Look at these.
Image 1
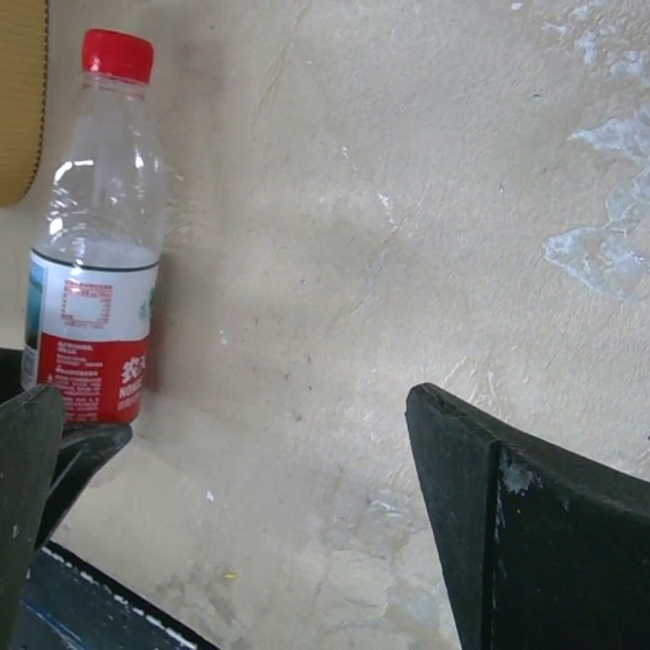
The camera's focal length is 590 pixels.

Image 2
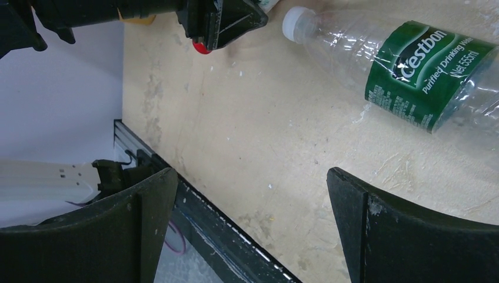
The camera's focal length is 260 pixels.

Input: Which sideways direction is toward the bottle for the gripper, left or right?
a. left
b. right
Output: b
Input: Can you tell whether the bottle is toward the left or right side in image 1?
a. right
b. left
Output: b
